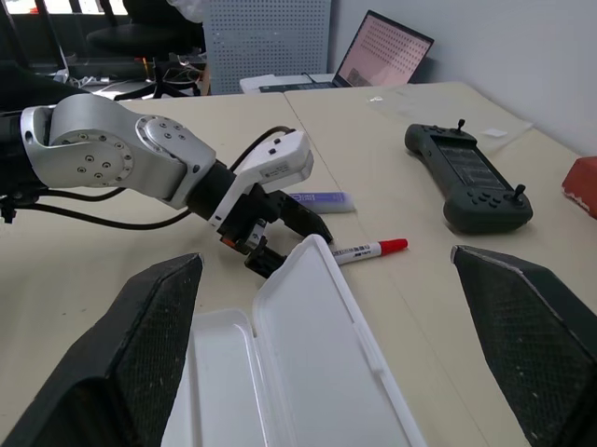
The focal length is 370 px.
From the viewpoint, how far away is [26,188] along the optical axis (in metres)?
0.274

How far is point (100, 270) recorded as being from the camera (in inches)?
13.27

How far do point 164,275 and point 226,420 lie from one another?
0.649 feet

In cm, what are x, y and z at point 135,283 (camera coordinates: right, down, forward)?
(-3.3, 1.3, 7.6)

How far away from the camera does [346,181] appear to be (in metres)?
0.477

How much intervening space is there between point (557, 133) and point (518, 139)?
7.7 cm

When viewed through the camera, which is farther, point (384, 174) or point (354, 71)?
point (354, 71)

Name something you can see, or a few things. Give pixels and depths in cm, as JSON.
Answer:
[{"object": "flat lilac-purple marker", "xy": [317, 200], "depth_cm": 41.8}]

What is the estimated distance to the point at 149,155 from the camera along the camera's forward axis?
281 mm

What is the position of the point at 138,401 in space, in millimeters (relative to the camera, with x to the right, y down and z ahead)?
(-26, 31, 62)

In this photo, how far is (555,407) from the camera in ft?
0.208

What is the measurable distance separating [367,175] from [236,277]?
0.795 feet

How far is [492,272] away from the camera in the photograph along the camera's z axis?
84mm

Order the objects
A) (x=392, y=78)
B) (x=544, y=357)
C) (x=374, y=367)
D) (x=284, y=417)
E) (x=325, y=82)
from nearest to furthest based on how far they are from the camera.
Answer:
(x=544, y=357) → (x=374, y=367) → (x=284, y=417) → (x=392, y=78) → (x=325, y=82)

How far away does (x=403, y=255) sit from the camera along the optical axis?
0.373 metres

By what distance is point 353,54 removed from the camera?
109.9 cm

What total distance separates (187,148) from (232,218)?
6.8 centimetres

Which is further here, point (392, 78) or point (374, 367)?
point (392, 78)
